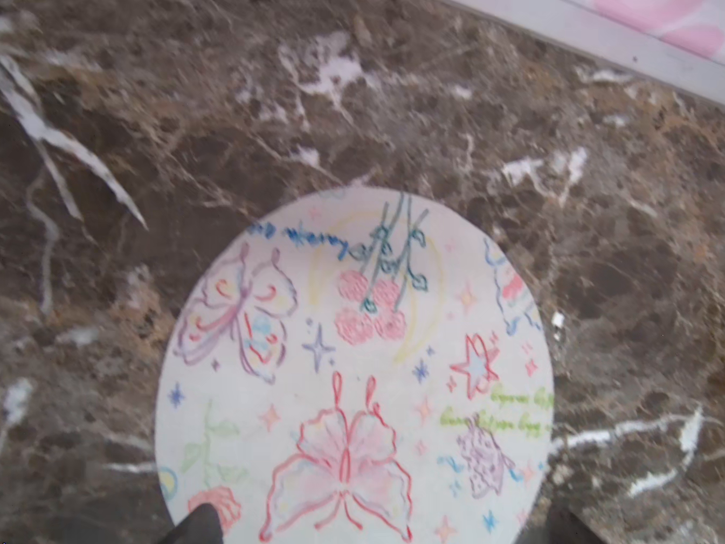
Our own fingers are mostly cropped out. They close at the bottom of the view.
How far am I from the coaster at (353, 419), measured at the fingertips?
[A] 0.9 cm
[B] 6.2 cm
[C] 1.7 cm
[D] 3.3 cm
[B] 6.2 cm
